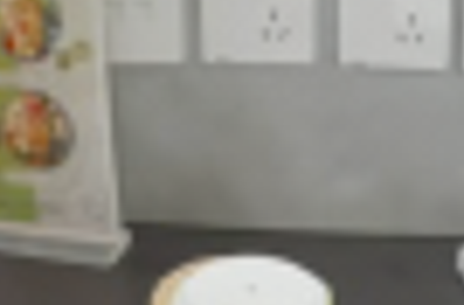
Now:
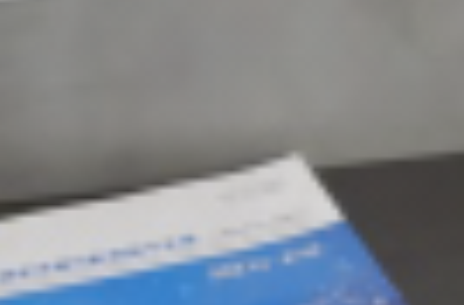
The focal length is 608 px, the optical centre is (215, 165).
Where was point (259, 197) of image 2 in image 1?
out of view
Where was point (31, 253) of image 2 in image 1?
out of view
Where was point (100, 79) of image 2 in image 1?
out of view
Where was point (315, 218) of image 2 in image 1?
out of view
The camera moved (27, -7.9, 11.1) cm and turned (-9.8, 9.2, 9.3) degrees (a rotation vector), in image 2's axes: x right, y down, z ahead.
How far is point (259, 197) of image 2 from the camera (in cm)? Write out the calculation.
In image 1: out of view, so can't triangulate
Estimated depth: about 35.2 cm
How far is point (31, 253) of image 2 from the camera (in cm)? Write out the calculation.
In image 1: out of view, so can't triangulate
Estimated depth: about 32.5 cm
